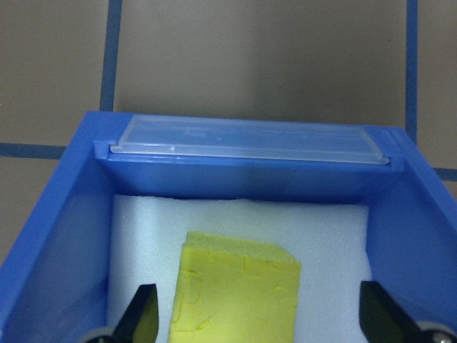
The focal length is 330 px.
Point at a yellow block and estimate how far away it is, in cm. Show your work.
Location: (237, 286)
Edge pixels: (176, 286), (297, 298)
Apparent size = sqrt((297 - 176)^2 + (298 - 286)^2) = 122 px
Real size ≈ 5.7 cm
Distance = focal length * real size / apparent size = 330 * 5.7 / 122 = 15.4 cm
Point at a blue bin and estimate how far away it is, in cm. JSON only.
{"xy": [180, 157], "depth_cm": 18.2}
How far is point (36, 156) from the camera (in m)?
0.241
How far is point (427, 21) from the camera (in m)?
0.269
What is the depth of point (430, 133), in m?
0.263
